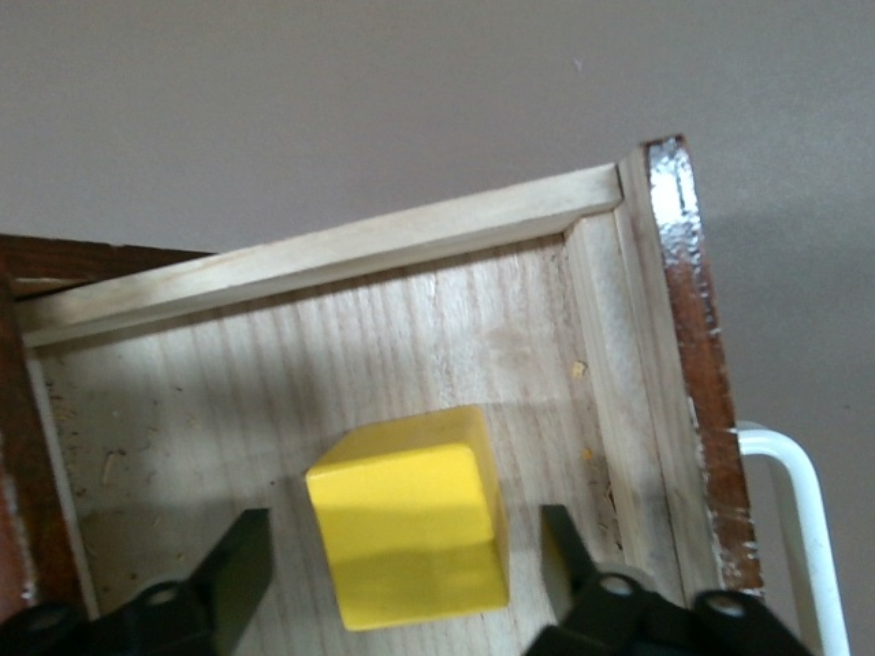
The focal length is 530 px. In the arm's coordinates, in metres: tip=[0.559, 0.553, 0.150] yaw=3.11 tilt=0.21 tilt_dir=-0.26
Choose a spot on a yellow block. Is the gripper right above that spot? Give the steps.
Yellow block: at (410, 514)
Where the gripper would land: (406, 522)
Gap right in the image ≈ 0.008 m
Gap up in the image ≈ 0.012 m
Image right, in the arm's axes = (cos(yaw), sin(yaw)) = (cos(3.11), sin(3.11)) = (-1.000, 0.032)
Image up, in the arm's axes = (-sin(yaw), cos(yaw)) = (-0.032, -1.000)
Move = gap right × image right + gap up × image up = 0.008 × (-1.000, 0.032) + 0.012 × (-0.032, -1.000) = (-0.008, -0.012) m
Goal = tip + move = (0.559, 0.553) + (-0.008, -0.012) = (0.551, 0.541) m
Distance to move = √((-0.008)² + (-0.012)²) = 0.014 m
Lined up (within 0.02 m)? 0.014 < 0.02, so yes
